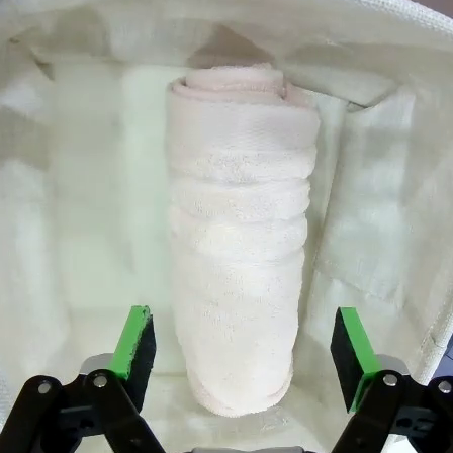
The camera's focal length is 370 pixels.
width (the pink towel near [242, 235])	7.0 cm
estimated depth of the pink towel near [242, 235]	17.5 cm
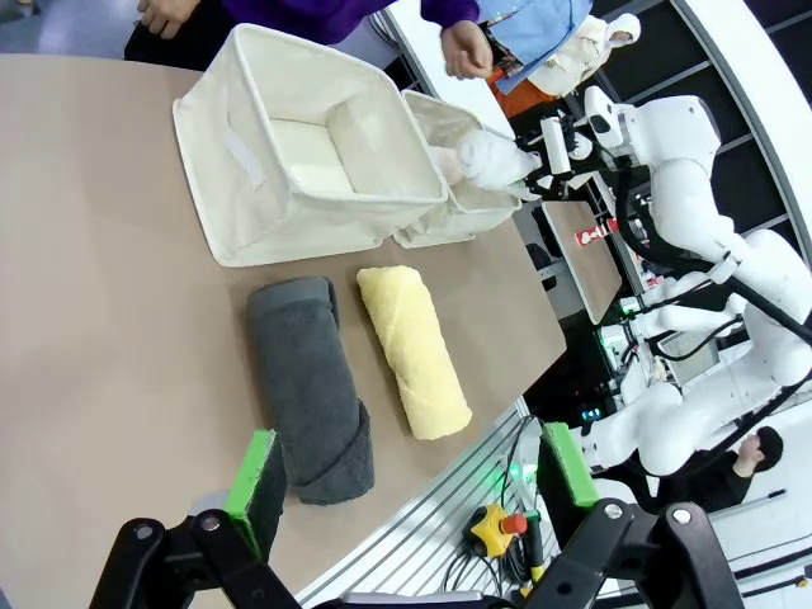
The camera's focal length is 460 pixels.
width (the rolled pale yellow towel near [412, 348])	7.5 cm
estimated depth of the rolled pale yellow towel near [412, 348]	53.9 cm
